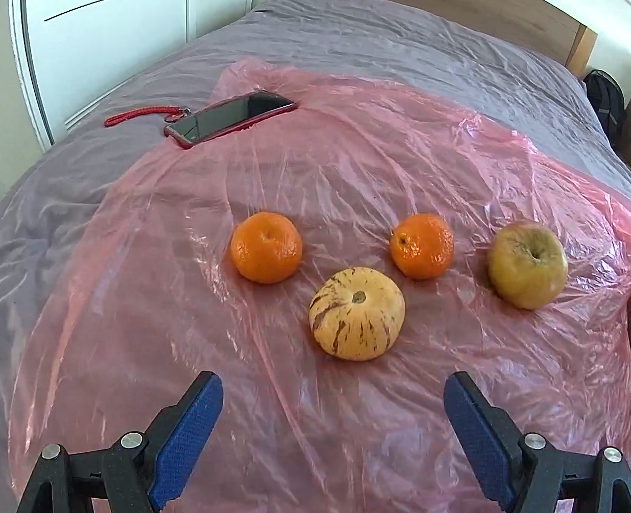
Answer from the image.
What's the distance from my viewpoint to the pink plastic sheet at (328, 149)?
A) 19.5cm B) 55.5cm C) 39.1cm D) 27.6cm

D) 27.6cm

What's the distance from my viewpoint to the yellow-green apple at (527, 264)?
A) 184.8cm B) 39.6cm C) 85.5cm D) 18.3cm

D) 18.3cm

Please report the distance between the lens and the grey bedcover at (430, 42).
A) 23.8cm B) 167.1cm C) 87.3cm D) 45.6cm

C) 87.3cm

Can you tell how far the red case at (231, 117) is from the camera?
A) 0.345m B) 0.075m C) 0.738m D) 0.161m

A) 0.345m

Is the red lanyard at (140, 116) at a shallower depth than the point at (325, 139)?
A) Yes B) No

B) No

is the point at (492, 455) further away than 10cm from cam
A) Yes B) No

B) No

